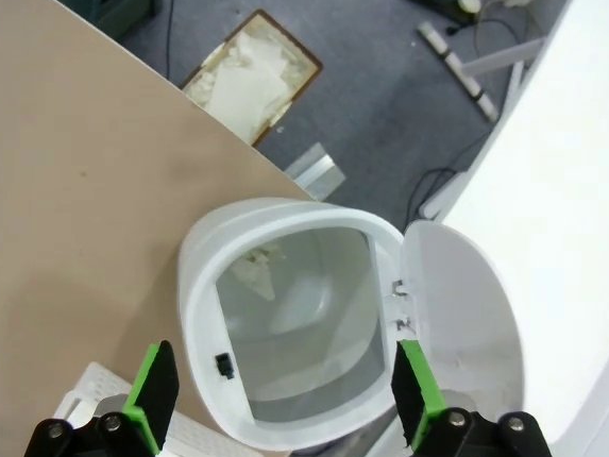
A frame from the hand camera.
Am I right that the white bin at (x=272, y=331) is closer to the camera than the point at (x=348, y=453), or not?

yes

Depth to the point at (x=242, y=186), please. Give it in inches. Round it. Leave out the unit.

12

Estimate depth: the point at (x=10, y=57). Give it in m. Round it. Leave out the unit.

0.22

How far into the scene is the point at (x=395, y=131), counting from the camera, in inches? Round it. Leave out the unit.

51

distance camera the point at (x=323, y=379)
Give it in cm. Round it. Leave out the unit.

26

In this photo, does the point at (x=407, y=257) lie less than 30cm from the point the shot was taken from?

yes

